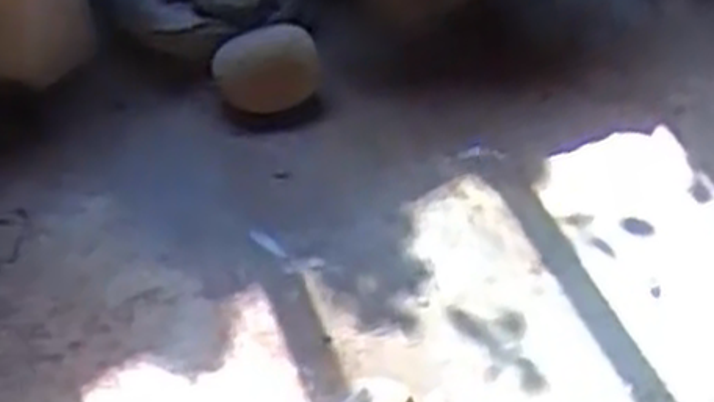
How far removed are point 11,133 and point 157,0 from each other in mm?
199

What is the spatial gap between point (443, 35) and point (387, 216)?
0.261 m

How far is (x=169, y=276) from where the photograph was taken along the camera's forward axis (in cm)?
107.7

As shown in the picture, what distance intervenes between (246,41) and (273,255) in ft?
0.810

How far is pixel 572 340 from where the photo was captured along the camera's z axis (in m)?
1.029

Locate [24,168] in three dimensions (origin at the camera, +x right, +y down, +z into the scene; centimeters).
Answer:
(-32.1, -3.2, 117.8)

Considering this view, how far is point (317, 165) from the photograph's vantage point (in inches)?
47.46

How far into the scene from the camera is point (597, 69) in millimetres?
1274

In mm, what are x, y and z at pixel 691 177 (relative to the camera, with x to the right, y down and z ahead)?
(313, -22, 1138)

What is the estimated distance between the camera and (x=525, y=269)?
108.2 centimetres

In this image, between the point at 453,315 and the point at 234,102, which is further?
the point at 234,102

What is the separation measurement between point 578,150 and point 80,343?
502mm

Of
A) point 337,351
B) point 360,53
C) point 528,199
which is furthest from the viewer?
point 360,53

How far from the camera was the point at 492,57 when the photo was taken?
1293mm

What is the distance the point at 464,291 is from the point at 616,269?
5.61 inches

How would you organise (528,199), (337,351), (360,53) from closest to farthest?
1. (337,351)
2. (528,199)
3. (360,53)

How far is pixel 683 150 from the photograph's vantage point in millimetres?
1171

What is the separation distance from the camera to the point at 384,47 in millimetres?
1279

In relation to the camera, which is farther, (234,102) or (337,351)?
(234,102)

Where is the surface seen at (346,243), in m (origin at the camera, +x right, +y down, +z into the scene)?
(-0.009, 0.037, 1.092)

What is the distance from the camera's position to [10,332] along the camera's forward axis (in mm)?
1022

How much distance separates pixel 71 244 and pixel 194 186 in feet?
0.430

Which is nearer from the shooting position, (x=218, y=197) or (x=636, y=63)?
(x=218, y=197)
